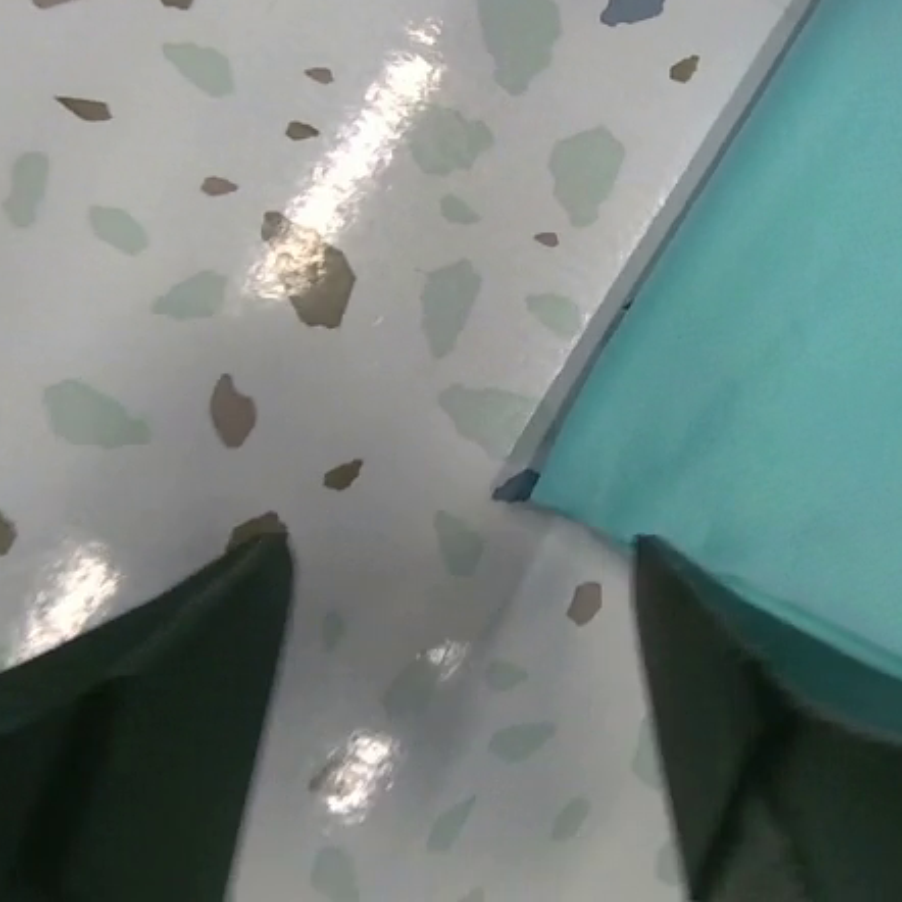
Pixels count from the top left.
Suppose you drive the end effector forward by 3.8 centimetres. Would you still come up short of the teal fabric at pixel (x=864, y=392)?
yes
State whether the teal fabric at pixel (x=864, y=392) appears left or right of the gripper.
right
